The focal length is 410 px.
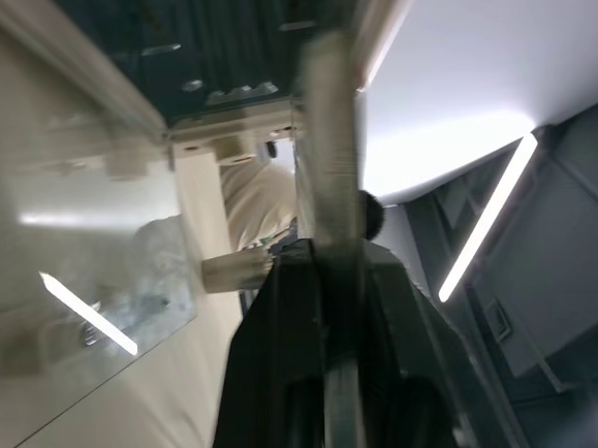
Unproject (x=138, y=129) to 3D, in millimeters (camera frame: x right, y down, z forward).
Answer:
(-113, -67, 288)

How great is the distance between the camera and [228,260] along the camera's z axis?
0.478m

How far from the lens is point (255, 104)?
12.82 inches

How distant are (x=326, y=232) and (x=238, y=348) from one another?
0.084 ft

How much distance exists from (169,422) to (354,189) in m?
0.266

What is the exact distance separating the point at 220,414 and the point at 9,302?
136mm

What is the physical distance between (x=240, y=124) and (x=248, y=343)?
29.2 centimetres

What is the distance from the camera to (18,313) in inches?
6.12

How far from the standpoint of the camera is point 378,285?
0.069m

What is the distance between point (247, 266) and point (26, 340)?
327mm

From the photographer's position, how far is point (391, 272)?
0.072m

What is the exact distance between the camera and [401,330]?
0.202ft

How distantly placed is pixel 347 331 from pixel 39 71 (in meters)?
0.194

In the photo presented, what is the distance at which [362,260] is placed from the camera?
0.239 feet

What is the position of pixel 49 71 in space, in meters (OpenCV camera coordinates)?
(-0.119, -0.073, 0.193)

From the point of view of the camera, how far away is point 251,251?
498mm

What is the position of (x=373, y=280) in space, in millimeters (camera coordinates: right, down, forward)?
(13, 10, 71)

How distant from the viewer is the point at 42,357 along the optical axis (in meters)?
0.164
